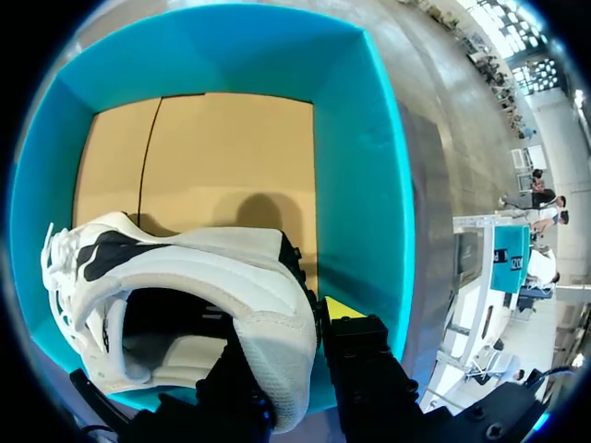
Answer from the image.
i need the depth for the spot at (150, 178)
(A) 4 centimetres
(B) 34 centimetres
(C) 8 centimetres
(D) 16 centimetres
D
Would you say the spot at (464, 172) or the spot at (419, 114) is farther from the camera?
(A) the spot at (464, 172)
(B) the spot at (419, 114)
A
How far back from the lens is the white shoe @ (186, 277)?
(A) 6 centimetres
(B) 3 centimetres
A
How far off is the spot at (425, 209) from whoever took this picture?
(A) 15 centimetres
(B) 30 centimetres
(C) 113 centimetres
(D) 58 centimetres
B
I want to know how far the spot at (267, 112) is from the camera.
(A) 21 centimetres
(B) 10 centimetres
A
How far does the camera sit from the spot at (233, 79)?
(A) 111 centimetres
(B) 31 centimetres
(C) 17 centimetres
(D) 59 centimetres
C
